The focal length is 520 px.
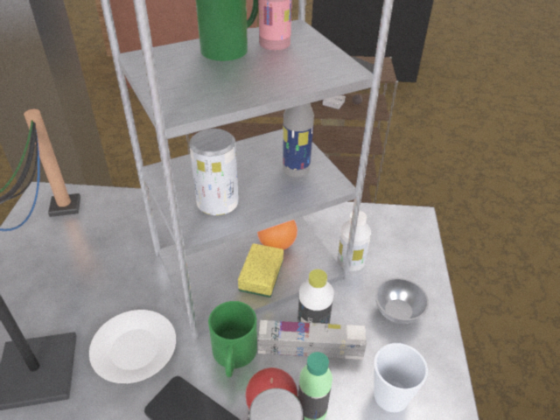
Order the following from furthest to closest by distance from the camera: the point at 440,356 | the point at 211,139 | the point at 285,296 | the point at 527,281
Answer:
the point at 527,281
the point at 285,296
the point at 440,356
the point at 211,139

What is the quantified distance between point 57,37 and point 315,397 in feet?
5.346

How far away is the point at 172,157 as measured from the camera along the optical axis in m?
2.856

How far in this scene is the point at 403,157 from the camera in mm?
2888

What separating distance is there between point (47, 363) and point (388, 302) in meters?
0.596

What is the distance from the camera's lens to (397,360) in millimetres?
809

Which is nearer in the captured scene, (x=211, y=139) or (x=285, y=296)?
(x=211, y=139)

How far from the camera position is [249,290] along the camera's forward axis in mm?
943

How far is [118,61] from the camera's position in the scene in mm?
751

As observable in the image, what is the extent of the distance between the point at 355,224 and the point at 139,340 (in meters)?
0.422

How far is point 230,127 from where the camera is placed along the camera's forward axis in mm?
2432

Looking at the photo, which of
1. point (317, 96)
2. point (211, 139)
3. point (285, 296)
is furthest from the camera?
point (285, 296)

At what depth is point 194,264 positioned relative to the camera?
1001 mm

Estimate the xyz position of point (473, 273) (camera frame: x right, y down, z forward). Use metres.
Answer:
(0.850, 0.278, 2.263)

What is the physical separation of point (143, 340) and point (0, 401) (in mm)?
226

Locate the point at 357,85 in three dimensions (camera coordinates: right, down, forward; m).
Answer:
(0.106, -0.170, 0.704)

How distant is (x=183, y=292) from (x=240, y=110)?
434 mm

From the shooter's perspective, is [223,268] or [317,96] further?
[223,268]

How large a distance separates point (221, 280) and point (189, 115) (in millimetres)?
422

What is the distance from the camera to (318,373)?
0.702 metres

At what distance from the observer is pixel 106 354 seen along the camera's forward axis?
860 millimetres

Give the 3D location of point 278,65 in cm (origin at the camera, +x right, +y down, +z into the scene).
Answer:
(-0.2, -20.6, 73.2)

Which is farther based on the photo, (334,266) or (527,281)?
(527,281)
